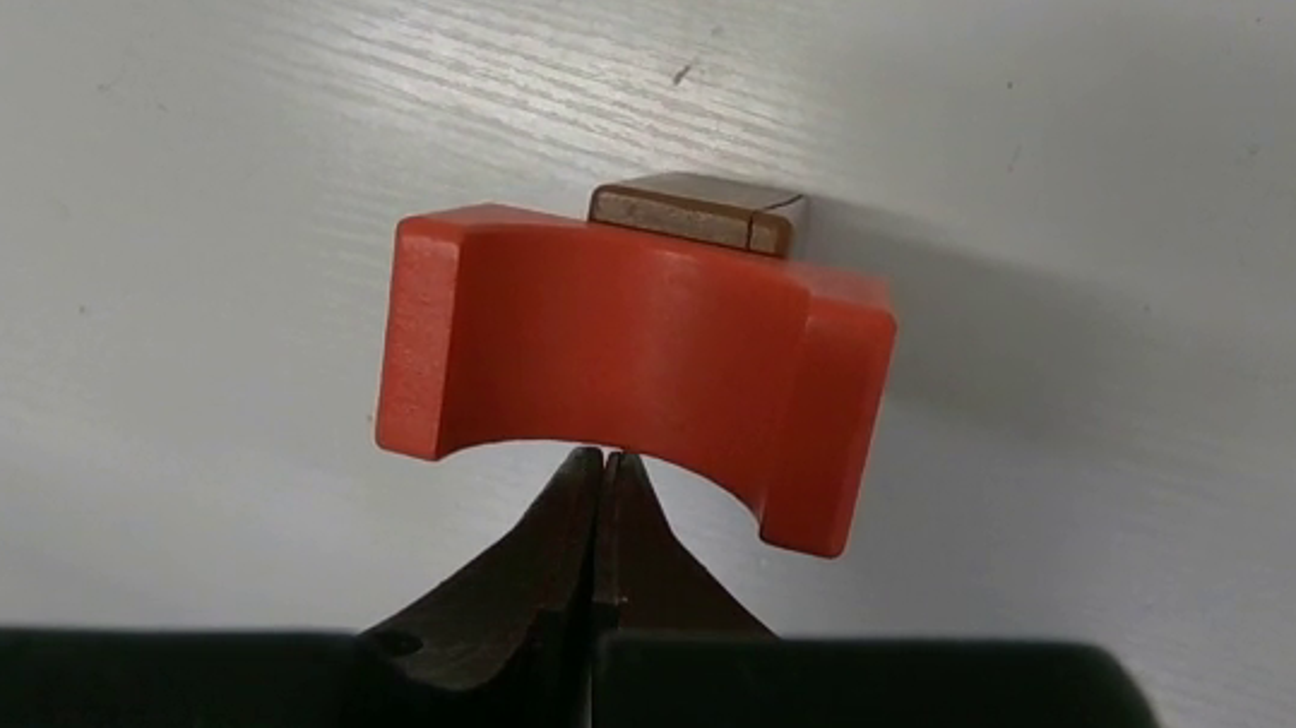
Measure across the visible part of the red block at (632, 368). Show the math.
Physical span ~ 5.8 cm
Edges: (390, 313), (872, 424)
Apparent span = sqrt((872 - 390)**2 + (424 - 313)**2) = 495 px
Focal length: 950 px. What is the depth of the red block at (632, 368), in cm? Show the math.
Distance from the camera = focal length * physical span / apparent span = 950 * 5.8 / 495 = 11.1 cm
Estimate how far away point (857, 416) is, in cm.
10.4
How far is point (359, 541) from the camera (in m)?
0.225
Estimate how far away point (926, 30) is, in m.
0.175
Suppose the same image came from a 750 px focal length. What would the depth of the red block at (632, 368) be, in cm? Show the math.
Distance from the camera = focal length * physical span / apparent span = 750 * 5.8 / 495 = 8.8 cm
